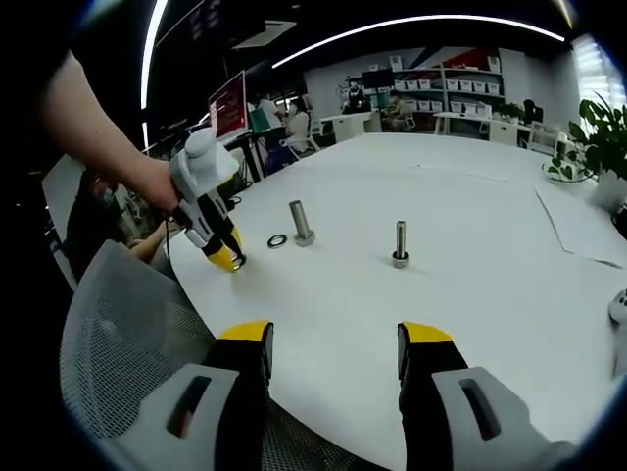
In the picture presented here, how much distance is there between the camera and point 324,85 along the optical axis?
4644 millimetres

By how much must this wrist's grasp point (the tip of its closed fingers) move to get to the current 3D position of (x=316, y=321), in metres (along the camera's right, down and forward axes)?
(-0.022, 0.036, 0.075)

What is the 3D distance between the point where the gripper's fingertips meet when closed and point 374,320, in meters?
0.08

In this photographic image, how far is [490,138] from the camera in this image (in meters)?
1.90

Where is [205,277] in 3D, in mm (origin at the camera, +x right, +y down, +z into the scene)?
(-207, 73, 300)

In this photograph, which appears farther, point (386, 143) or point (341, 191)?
point (386, 143)

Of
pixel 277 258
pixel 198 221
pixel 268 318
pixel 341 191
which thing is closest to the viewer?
pixel 268 318

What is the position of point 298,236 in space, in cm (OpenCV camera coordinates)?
(-4.6, 0.4, 32.0)

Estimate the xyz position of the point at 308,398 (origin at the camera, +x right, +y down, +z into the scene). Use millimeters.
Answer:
(-17, 139, 134)

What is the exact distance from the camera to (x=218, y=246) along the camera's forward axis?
266mm

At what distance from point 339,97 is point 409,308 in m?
5.82

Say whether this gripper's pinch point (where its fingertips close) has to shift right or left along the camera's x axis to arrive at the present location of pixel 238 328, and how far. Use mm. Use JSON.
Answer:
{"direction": "left", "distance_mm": 59}

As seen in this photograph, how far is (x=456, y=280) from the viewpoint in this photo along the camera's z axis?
20.2cm

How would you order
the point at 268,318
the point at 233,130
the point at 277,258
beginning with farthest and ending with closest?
the point at 233,130 > the point at 277,258 > the point at 268,318

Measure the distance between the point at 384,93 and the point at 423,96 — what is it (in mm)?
1329

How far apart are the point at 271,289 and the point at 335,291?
8.4cm

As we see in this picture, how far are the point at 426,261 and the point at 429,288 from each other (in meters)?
0.04

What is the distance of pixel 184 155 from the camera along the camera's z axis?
18.8 cm

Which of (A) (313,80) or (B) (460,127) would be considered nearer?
(B) (460,127)

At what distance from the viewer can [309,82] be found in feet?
15.61

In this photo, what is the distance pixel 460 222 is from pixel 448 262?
0.10 meters

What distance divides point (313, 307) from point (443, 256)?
0.573 feet

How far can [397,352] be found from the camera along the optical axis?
15.6 centimetres

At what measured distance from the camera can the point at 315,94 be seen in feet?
15.99

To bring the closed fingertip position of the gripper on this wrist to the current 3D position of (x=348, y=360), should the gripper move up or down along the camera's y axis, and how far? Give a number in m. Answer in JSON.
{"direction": "down", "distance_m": 0.057}

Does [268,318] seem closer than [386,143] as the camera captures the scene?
Yes

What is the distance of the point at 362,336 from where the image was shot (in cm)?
17.8
